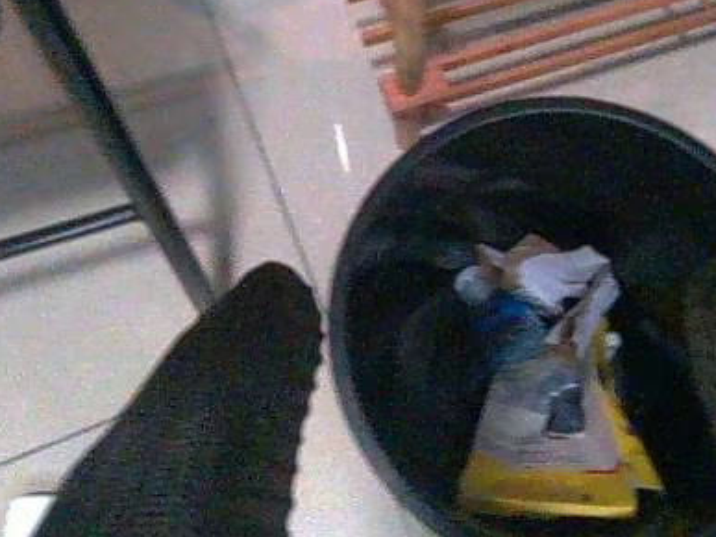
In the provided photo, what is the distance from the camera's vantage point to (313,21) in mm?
722

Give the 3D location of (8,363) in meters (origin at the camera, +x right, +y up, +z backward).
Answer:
(-0.285, -0.078, -0.656)

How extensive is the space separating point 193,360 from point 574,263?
498 millimetres

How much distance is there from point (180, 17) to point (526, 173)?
0.411 metres

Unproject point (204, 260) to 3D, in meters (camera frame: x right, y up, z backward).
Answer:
(-0.130, 0.008, -0.668)

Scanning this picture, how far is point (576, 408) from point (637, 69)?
0.355 metres

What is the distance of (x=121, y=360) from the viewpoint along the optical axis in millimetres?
649

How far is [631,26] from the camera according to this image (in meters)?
0.684

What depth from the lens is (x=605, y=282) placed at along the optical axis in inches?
21.39

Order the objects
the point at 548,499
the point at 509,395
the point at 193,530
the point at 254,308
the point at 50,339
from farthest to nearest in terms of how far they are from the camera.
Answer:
the point at 50,339 → the point at 509,395 → the point at 548,499 → the point at 254,308 → the point at 193,530

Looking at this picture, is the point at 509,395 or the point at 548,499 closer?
the point at 548,499

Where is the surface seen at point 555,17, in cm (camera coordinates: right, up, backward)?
(19.2, 24.3, -70.1)

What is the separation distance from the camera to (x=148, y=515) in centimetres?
6.5

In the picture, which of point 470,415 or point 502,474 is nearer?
point 502,474

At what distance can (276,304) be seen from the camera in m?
0.095

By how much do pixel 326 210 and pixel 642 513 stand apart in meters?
0.370

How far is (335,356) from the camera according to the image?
0.379 meters

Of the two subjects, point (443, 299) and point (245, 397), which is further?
point (443, 299)

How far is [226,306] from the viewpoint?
9.3cm

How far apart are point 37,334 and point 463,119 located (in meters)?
0.431

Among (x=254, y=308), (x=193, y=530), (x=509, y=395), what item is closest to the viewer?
(x=193, y=530)

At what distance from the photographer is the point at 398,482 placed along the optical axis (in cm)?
36.2

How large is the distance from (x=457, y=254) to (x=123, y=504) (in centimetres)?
53.6
